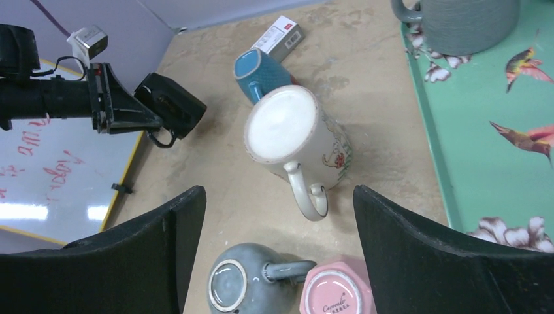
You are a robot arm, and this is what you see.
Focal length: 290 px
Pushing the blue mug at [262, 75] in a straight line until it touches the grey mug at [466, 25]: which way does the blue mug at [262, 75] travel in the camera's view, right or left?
Right.
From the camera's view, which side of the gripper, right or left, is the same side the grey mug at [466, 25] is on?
Right.
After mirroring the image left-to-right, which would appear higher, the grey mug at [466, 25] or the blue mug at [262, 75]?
The grey mug.
